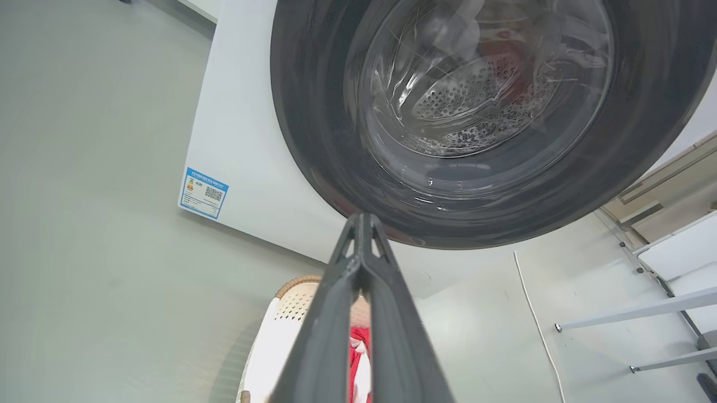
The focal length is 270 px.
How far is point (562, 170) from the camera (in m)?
0.387
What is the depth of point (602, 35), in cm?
26.8
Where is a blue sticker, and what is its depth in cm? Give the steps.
Location: (205, 191)
Edge pixels: (184, 186), (223, 201)
Size in the image = sqrt((223 - 184)^2 + (201 - 186)^2) = 42 px
Real size: about 7.4 cm
Depth = focal length * real size / size in the image = 270 * 7.4 / 42 = 47.6 cm
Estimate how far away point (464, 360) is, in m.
0.823
